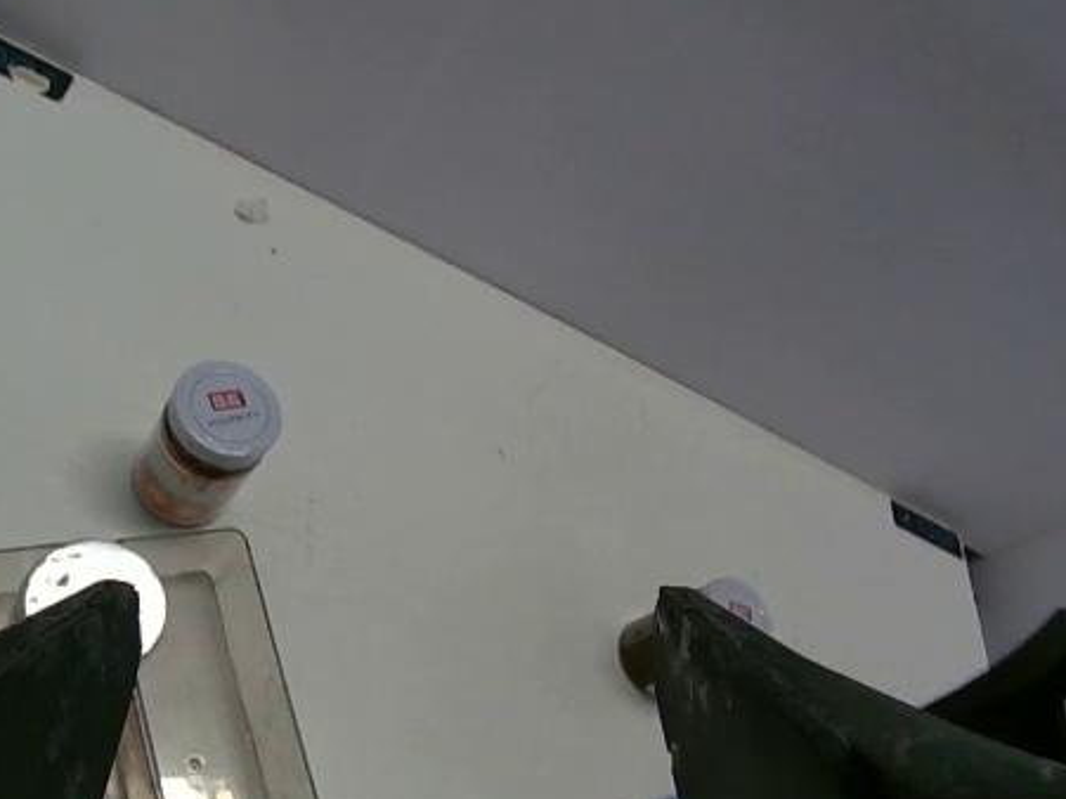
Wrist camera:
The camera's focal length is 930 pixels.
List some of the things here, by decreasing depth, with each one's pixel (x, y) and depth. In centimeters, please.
white round lid: [223, 414]; 50.6 cm
glass spice jar: [218, 421]; 50.3 cm

